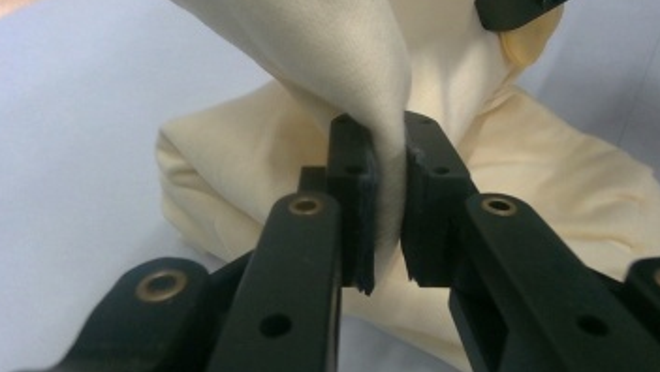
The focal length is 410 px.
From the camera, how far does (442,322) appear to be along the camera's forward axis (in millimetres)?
126

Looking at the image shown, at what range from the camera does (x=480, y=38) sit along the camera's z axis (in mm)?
148

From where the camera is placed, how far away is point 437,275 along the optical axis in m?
0.087

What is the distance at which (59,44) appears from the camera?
0.216 m

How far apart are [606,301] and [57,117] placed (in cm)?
22.0

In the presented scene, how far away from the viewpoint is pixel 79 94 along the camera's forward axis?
201 mm

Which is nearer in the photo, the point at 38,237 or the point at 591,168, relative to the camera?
the point at 38,237

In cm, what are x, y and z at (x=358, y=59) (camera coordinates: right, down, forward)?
(0.6, -2.6, 8.4)

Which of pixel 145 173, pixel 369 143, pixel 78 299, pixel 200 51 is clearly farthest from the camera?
pixel 200 51

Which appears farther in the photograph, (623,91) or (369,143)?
(623,91)

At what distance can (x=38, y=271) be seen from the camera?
158 mm

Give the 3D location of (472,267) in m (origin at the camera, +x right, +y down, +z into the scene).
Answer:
(0.026, 0.015, 0.073)

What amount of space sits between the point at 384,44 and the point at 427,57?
2.02 inches

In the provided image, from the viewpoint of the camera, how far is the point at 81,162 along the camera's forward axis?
18.3 centimetres

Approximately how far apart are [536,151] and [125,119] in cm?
19.5

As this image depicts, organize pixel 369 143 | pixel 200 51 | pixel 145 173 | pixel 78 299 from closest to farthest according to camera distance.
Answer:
1. pixel 369 143
2. pixel 78 299
3. pixel 145 173
4. pixel 200 51

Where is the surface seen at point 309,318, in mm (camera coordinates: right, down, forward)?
(-3, 17, 52)

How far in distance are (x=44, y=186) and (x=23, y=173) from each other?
0.011m

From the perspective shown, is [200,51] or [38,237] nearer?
[38,237]

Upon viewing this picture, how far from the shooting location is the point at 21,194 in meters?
0.173

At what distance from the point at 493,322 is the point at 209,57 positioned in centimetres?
20.0

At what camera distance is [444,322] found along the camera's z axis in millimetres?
126

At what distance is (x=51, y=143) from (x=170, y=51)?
7.4 centimetres
